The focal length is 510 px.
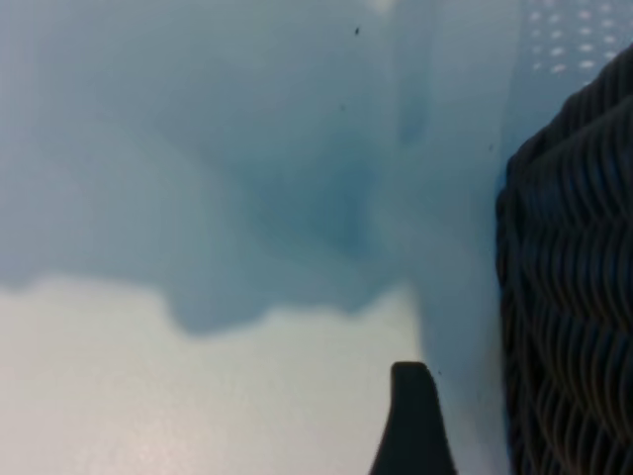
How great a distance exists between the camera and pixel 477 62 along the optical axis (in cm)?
17.9

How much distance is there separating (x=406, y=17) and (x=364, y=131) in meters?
0.039

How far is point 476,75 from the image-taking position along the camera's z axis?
0.590ft

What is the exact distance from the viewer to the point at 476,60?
0.179 m

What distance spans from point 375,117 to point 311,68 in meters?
0.027

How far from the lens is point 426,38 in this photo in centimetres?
17.3

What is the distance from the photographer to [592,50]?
0.198 meters

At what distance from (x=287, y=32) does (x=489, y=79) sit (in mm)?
74

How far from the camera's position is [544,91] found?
19.2 centimetres

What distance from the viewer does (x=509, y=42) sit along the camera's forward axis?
18.4 centimetres

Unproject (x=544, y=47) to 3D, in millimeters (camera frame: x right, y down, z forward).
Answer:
(82, -65, 190)

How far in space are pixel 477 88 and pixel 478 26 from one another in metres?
0.021

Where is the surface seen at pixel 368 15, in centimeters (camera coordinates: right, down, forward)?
(1.5, -6.7, 16.5)

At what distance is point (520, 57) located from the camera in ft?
0.612

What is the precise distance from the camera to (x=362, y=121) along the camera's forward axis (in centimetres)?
17.0

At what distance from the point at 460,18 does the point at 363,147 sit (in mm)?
56

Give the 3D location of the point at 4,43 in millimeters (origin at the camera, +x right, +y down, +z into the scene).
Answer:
(-84, -48, 136)
